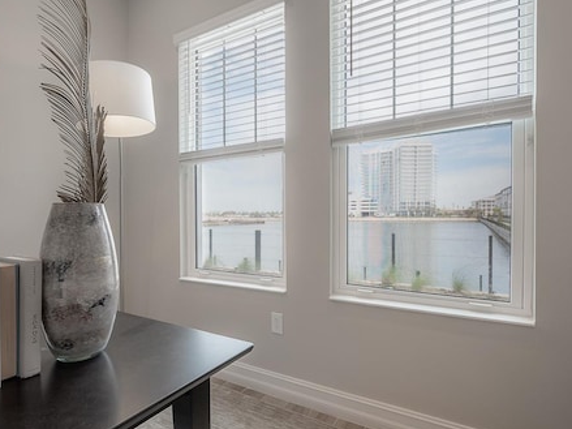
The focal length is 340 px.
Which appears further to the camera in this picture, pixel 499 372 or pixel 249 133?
pixel 249 133

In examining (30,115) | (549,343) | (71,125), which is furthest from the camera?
(30,115)

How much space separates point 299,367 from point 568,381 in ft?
3.92

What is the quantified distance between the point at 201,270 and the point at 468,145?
71.3 inches

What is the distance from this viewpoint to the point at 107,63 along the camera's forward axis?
1.68 m

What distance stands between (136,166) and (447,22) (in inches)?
88.3

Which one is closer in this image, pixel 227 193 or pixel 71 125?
pixel 71 125

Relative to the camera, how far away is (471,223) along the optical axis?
1614 mm

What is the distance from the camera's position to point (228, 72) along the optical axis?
2290mm

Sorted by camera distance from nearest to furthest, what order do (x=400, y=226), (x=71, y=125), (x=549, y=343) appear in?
1. (x=71, y=125)
2. (x=549, y=343)
3. (x=400, y=226)

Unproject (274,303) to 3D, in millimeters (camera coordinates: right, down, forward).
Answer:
(-74, 528, 2021)

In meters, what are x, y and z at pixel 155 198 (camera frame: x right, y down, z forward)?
(-0.99, -0.12, 2.54)

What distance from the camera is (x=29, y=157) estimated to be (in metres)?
2.13

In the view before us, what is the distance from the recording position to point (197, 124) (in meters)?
2.44

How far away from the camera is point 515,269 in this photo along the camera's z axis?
1506 millimetres

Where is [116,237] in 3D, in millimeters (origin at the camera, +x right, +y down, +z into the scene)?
(-1365, 190, 2697)

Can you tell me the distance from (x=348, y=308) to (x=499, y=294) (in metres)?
0.68

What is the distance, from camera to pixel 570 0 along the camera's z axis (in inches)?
53.4

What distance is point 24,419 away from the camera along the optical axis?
58 centimetres

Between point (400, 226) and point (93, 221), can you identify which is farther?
point (400, 226)

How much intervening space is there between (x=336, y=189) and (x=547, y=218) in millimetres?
921

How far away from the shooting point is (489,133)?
1.58 m

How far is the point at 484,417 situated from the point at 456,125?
1.28m
